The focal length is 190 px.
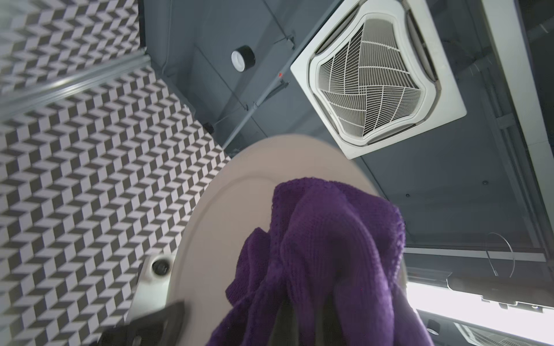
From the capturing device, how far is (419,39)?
2.496 ft

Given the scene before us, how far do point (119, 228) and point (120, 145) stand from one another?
0.221 metres

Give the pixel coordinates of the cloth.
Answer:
[324,254]

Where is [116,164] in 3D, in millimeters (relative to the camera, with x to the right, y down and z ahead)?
(-480, -38, 546)

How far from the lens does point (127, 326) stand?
0.179 m

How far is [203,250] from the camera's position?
0.192 metres

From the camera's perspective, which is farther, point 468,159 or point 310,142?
point 468,159

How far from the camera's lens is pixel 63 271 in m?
0.464

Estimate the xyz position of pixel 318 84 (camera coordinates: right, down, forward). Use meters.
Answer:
(0.182, -0.496, 1.084)

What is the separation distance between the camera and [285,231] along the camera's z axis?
0.083 meters

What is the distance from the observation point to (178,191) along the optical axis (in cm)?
62.0

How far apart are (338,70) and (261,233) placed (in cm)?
107.5

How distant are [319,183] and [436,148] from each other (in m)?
1.409

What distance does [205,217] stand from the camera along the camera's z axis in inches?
7.64

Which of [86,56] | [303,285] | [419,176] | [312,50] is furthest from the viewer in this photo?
[419,176]

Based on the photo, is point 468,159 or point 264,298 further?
point 468,159

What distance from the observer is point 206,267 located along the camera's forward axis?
0.186m

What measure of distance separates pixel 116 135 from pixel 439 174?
1.633m
